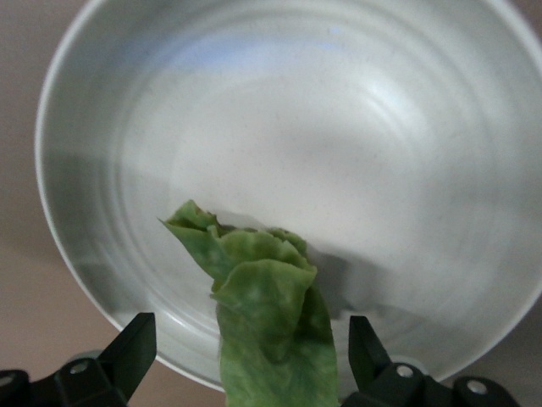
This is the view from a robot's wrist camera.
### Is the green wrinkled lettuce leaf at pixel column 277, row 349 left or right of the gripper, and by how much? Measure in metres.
0.012 to the right

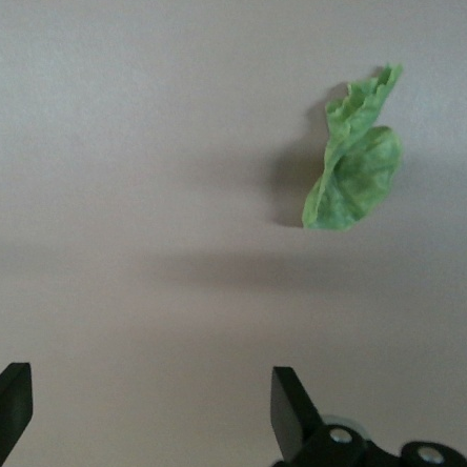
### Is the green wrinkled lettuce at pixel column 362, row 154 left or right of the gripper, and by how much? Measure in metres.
0.164 to the right

